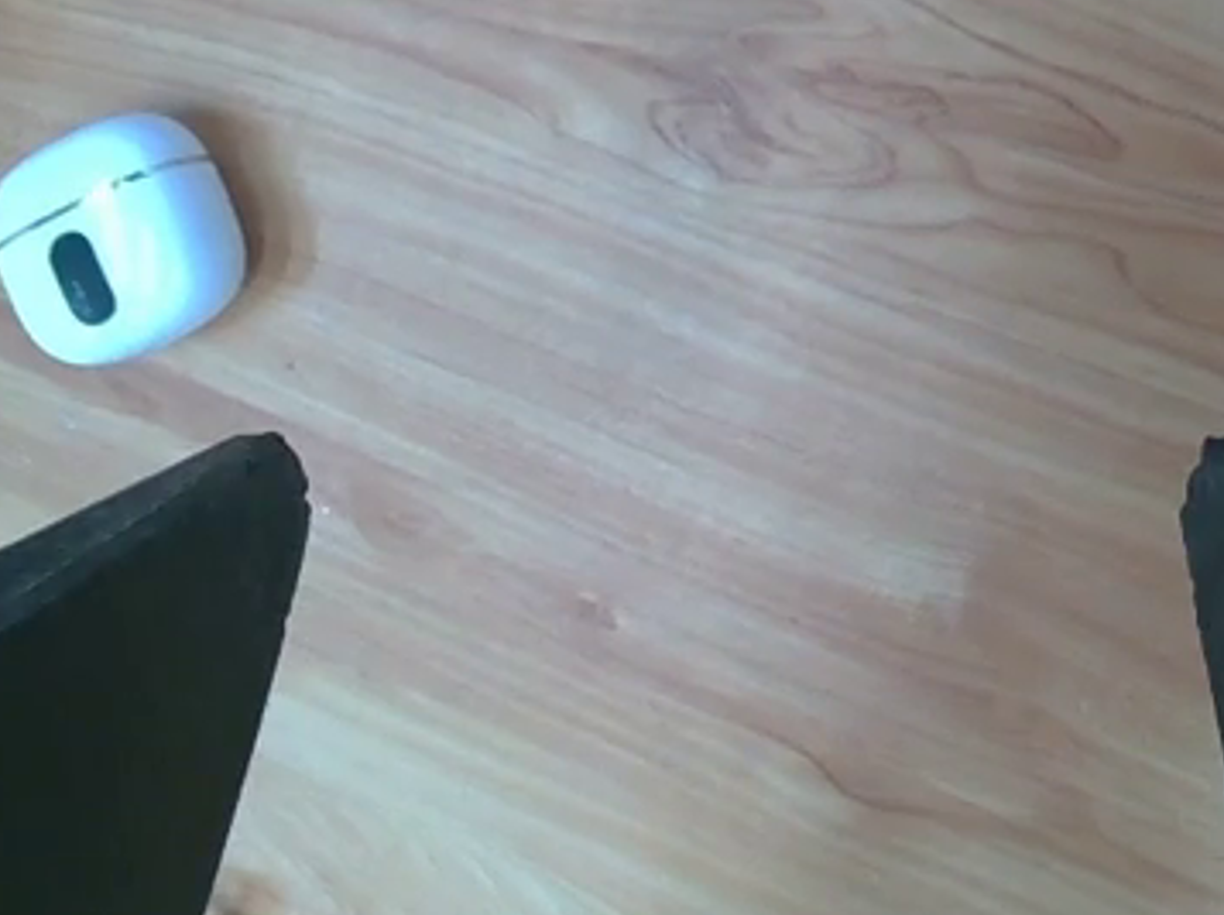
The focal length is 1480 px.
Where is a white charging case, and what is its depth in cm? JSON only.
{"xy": [118, 238], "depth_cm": 28.2}
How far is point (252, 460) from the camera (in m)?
0.139
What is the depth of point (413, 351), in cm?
29.1
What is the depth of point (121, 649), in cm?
11.2
